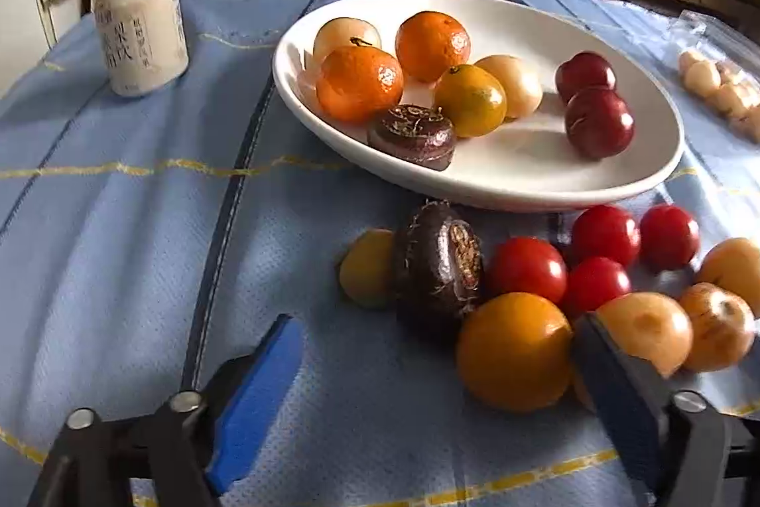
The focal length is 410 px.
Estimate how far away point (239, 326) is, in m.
0.13
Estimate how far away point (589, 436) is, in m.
0.12
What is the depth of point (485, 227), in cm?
18.6
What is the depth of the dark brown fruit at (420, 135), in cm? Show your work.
Actual span ≈ 3.9 cm
Opposite edges: (371, 120), (454, 146)
Span in the image = √((454 - 371)² + (146 - 120)²) = 87 px
Distance from the camera = focal length × actual span / span in the image = 410 × 3.9 / 87 = 18.4 cm
